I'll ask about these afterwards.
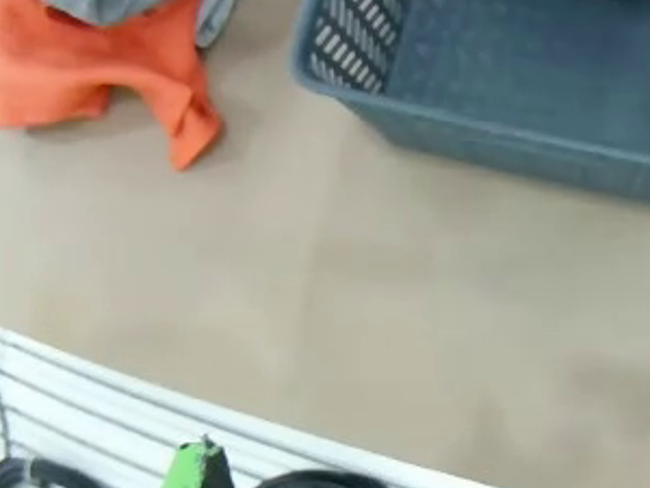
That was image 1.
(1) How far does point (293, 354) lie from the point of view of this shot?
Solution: Around 0.490 m
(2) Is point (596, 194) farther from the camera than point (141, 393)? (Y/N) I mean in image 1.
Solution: N
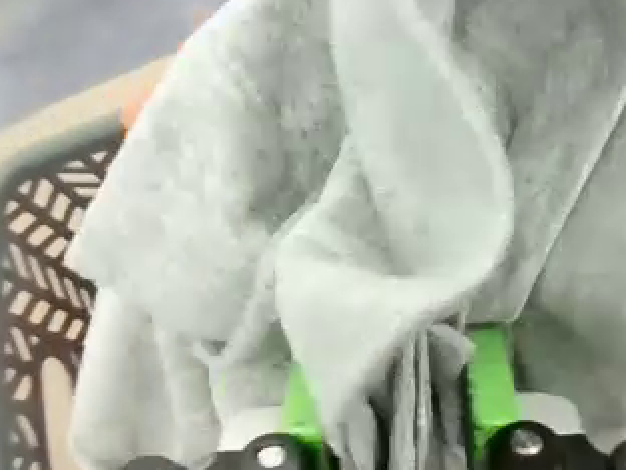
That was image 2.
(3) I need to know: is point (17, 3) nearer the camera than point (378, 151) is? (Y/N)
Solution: N
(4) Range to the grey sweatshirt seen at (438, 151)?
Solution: Around 0.103 m
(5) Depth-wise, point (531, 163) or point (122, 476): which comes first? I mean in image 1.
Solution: Point (531, 163)
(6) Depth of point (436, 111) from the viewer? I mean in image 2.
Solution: Around 0.101 m
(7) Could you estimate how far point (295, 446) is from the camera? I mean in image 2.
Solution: Around 0.107 m
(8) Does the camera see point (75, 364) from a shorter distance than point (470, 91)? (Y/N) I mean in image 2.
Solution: N
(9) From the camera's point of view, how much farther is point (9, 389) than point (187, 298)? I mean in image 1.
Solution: Around 0.214 m
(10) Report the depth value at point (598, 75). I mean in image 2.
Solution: Around 0.110 m
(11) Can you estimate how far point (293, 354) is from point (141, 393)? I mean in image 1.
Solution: Around 0.249 m
